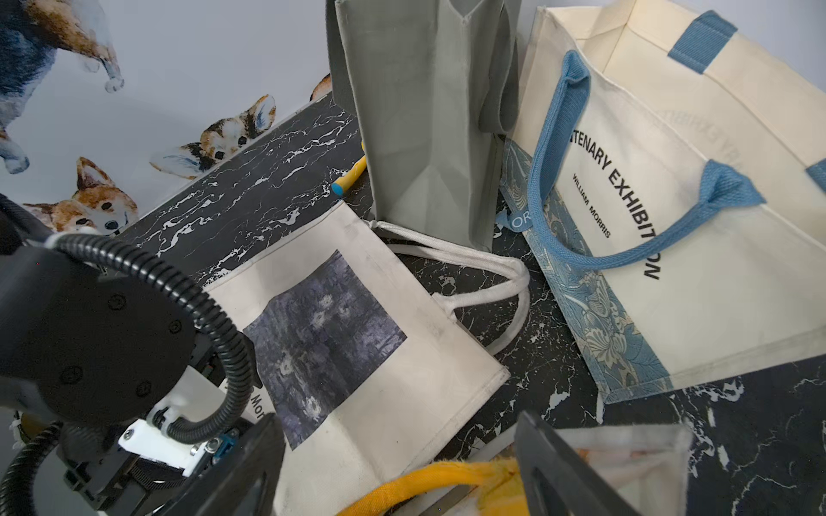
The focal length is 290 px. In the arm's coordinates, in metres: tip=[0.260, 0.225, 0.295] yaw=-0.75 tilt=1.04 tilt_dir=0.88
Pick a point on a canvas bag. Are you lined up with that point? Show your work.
Canvas bag: at (664, 90)
Where the gripper would land if it went straight down: (427, 451)
Error right in the picture ≈ 0.260 m
Error up in the picture ≈ 0.290 m
Picture right, in the arm's axes = (cos(yaw), sin(yaw)) = (cos(-0.75), sin(-0.75)) = (0.732, -0.682)
Picture up, in the arm's axes = (-sin(yaw), cos(yaw)) = (0.682, 0.732)
Move = error right × picture right + error up × picture up = 0.260 × (0.732, -0.682) + 0.290 × (0.682, 0.732) = (0.388, 0.035) m
Target = tip + move = (0.260, 0.225) + (0.388, 0.035) = (0.648, 0.260) m
Length of the move = √(0.388² + 0.035²) = 0.390 m
Lined up (within 0.02 m)? 0.390 ≥ 0.02, so no
